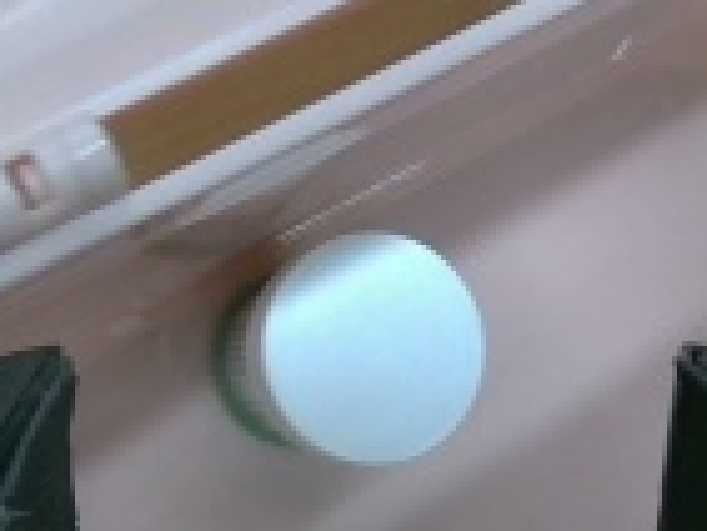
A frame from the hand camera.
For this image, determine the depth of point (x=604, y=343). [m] Roughly 0.262 m.
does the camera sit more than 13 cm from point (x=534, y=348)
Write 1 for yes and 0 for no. 1
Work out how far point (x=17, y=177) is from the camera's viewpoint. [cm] Roughly 10.3 cm.
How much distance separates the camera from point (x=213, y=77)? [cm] Roughly 11.9 cm.
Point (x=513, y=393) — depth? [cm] Roughly 25.2 cm.
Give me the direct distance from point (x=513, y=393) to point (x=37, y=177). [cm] Roughly 16.7 cm.
